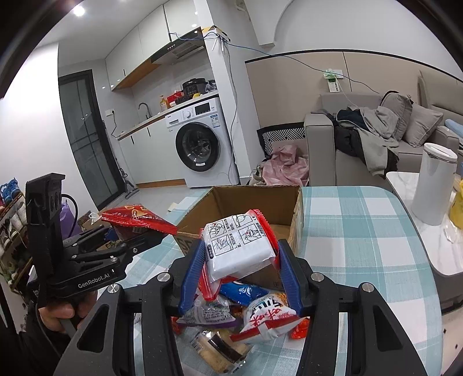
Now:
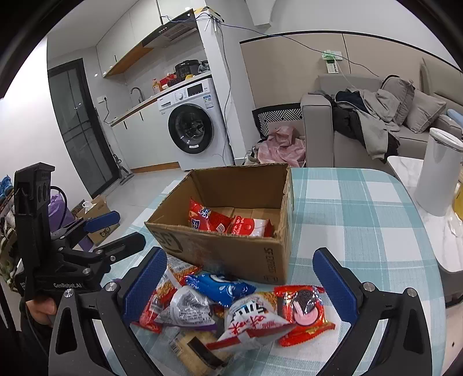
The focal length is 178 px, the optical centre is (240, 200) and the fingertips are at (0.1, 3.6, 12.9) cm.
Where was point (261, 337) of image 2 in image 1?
[277, 328]
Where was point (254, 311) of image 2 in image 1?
[271, 306]
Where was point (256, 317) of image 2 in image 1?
[273, 310]
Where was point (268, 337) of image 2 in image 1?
[283, 327]
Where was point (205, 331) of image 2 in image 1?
[224, 329]
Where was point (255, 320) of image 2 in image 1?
[272, 313]
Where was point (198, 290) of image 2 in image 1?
[220, 292]
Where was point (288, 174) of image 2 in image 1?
[299, 195]
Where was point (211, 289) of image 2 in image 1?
[232, 290]
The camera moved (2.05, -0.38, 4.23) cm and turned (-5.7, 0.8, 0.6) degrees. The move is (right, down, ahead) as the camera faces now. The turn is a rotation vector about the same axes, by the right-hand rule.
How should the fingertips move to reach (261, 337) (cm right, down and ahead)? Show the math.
Match in image 1: (277, 328)
Lens distortion: too large to triangulate
Depth by eye ~ 12.8 cm
Right of the camera ~ 2.0 cm
Down from the camera ~ 12.8 cm
From the fingertips = (right, down, depth) - fingertips = (2.0, 12.8, 12.8) - (0.1, 3.6, 12.9) = (1.9, 9.2, -0.1) cm
Is that point where the fingertips would close? no
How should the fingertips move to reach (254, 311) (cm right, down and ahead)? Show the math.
Match in image 1: (271, 306)
Lens distortion: large, but it mostly cancels out here
Corrected for the turn = (271, 306) rotated by (5.7, -0.8, -0.6) degrees = (268, 283)
Parallax in y = 283 - 311 = -28 px
Pixels from centre = 283 - 200 = 83 px
Depth = (focal length * move down - pixels from centre * move ahead) / parallax = (178 * (-0.38) - 83 * 4.23) / (-28) = (-67.64 - 351.09) / (-28) = -418.73 / (-28) = 15.0 cm
Right of the camera ~ 1.4 cm
Down from the camera ~ 11.0 cm
From the fingertips = (right, down, depth) - fingertips = (1.4, 11.0, 15.0) - (0.1, 3.6, 12.9) = (1.3, 7.4, 2.1) cm
Is that point where the fingertips would close? no
